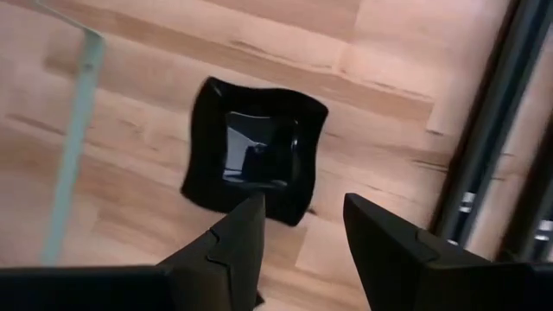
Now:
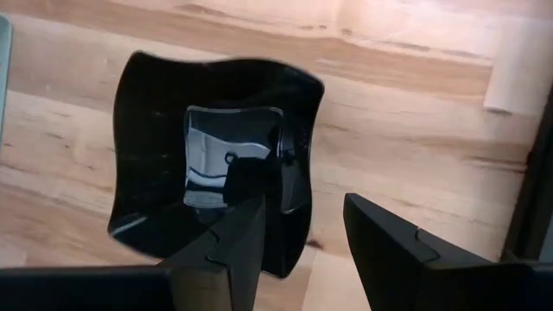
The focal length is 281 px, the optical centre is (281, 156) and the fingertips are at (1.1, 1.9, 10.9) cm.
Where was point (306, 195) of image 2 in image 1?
[309, 178]
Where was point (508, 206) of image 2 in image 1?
[435, 193]
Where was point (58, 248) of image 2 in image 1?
[124, 205]
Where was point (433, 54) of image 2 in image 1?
[397, 92]
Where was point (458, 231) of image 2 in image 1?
[403, 208]
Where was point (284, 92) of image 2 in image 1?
[302, 111]
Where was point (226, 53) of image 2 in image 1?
[263, 78]
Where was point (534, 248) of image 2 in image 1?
[450, 223]
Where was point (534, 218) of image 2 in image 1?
[448, 201]
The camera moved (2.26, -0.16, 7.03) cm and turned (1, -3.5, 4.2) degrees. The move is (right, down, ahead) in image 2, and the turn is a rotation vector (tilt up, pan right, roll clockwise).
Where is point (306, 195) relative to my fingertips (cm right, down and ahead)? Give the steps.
In image 1: (309, 178)
Lens distortion: small
With the camera's turn undone = (309, 178) rotated by (-1, 3.5, -4.2) degrees = (328, 180)
Disparity in x = 328 - 306 = 22 px
Pixels from centre = 328 - 281 = 47 px
Depth = (focal length * move right - pixels from centre * move ahead) / disparity = (281 * 2.26 - 47 * 7.03) / 22 = (635.06 - 330.41) / 22 = 304.65 / 22 = 13.8 cm
Right of the camera = (x - centre x) * depth / focal length = (306 - 281) * 13.8 / 281 = 1.2 cm
Down from the camera = (y - centre y) * depth / focal length = (195 - 156) * 13.8 / 281 = 1.9 cm
From the fingertips = (right, down, depth) - fingertips = (1.2, 1.9, 13.8) - (1.1, 1.9, 10.9) = (0.1, 0.0, 2.9) cm
Is that point where the fingertips would close? no
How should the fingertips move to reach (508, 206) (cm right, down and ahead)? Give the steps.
In image 1: (435, 193)
Lens distortion: small
With the camera's turn undone = (435, 193) rotated by (-1, 3.5, -4.2) degrees = (461, 187)
Disparity in x = 461 - 508 = -47 px
Pixels from centre = 461 - 281 = 180 px
Depth = (focal length * move right - pixels from centre * move ahead) / disparity = (281 * 2.26 - 180 * 7.03) / (-47) = (635.06 - 1265.4) / (-47) = -630.34 / (-47) = 13.4 cm
Right of the camera = (x - centre x) * depth / focal length = (508 - 281) * 13.4 / 281 = 10.8 cm
Down from the camera = (y - centre y) * depth / focal length = (206 - 156) * 13.4 / 281 = 2.4 cm
From the fingertips = (right, down, depth) - fingertips = (10.8, 2.4, 13.4) - (1.1, 1.9, 10.9) = (9.7, 0.5, 2.5) cm
Is that point where the fingertips would close? no
